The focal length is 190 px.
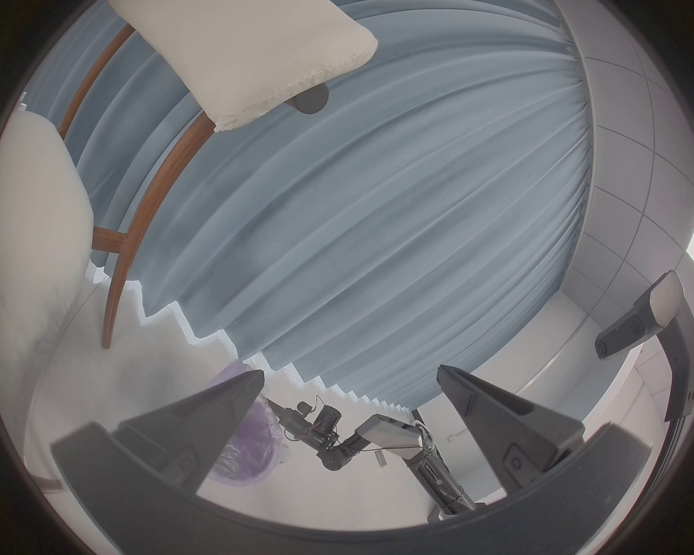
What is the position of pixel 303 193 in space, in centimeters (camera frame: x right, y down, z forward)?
(-11.9, -22.7, 46.4)

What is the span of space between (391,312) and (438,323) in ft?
1.204

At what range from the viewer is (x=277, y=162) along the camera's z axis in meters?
0.330

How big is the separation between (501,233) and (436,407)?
7.675 feet

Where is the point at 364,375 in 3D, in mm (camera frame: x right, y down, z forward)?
(107, 628, 1126)

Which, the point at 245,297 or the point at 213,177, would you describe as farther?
the point at 245,297

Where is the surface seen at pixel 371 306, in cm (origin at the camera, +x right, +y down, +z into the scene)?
(9.1, 10.4, 69.5)

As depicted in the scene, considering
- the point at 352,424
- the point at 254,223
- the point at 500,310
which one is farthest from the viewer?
the point at 500,310

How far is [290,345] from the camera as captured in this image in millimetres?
743

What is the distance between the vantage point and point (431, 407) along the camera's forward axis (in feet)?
6.731

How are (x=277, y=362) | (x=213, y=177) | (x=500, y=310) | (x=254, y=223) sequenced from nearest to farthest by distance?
(x=213, y=177) → (x=254, y=223) → (x=277, y=362) → (x=500, y=310)

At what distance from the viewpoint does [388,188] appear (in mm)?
475

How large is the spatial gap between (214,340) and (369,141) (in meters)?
0.874

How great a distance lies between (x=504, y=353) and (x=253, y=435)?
274.9 centimetres

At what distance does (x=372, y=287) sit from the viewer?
0.696 m

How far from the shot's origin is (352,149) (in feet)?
1.460

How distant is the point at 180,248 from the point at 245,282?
0.197m

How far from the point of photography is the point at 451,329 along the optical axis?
1.094m

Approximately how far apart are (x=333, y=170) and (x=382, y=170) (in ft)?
0.424

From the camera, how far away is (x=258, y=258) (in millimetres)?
484

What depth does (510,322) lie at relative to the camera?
147.9cm

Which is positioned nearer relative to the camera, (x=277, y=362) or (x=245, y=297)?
(x=245, y=297)

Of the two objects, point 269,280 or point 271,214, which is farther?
point 269,280
